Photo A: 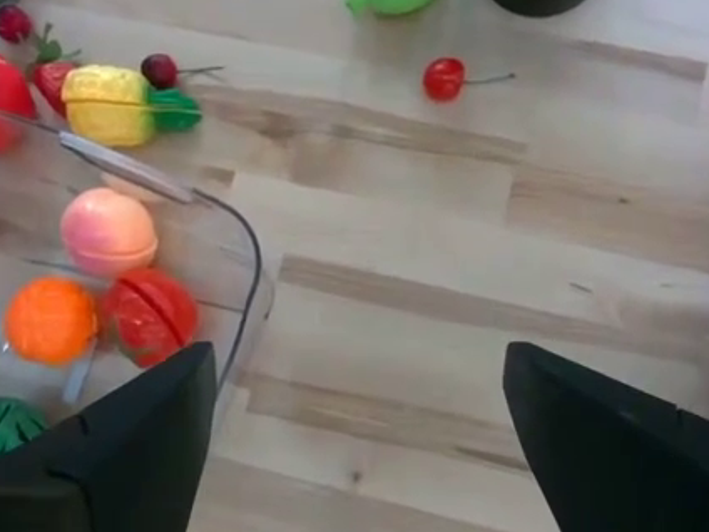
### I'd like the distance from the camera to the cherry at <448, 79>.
335 millimetres

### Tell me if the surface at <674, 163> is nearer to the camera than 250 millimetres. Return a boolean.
false

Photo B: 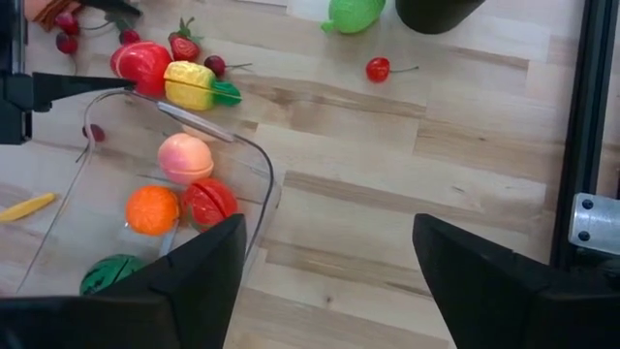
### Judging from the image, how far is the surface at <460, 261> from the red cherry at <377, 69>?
287 millimetres

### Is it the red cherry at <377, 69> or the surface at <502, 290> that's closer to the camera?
the surface at <502, 290>

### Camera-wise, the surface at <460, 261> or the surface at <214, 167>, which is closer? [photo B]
the surface at <460, 261>

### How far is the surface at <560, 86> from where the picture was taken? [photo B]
335 millimetres

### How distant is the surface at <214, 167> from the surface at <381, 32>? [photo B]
242 millimetres

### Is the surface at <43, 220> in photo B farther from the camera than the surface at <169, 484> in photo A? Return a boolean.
true

